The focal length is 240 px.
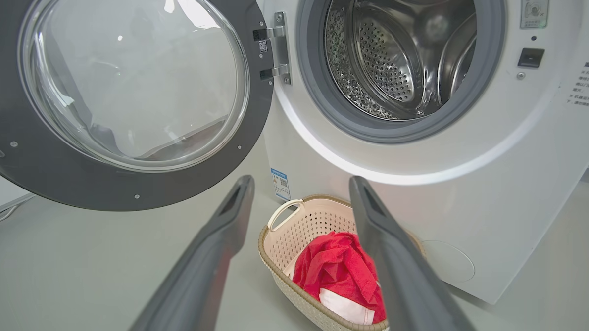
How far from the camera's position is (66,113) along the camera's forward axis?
27.0 centimetres

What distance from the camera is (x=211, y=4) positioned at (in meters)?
0.321

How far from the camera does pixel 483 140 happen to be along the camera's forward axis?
0.321m

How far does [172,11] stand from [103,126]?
0.170 metres

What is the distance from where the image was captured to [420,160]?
1.293ft

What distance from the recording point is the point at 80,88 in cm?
27.0

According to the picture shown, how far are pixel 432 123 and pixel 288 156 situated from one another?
12.55 inches

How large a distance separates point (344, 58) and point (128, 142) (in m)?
0.574

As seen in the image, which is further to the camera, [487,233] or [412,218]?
[412,218]

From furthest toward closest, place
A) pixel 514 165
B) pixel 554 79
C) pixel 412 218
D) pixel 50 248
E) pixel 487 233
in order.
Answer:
1. pixel 50 248
2. pixel 412 218
3. pixel 487 233
4. pixel 514 165
5. pixel 554 79

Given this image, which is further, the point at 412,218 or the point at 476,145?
the point at 412,218

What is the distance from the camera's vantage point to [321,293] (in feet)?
1.289

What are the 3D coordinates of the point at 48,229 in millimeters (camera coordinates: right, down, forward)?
(-763, 199, 716)

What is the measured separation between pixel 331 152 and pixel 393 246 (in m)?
0.449

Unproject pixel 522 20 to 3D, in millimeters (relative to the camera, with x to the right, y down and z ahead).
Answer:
(239, -152, 241)

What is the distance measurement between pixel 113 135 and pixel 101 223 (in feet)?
1.933

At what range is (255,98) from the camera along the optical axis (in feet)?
1.459

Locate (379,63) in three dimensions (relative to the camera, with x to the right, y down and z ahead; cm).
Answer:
(24.2, -29.0, 68.6)

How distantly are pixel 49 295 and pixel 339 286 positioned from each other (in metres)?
0.660

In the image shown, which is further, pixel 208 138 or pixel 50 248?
pixel 50 248

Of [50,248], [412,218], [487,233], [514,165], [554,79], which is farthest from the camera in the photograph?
[50,248]

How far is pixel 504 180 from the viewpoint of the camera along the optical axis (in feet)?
1.029

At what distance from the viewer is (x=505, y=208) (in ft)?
1.083
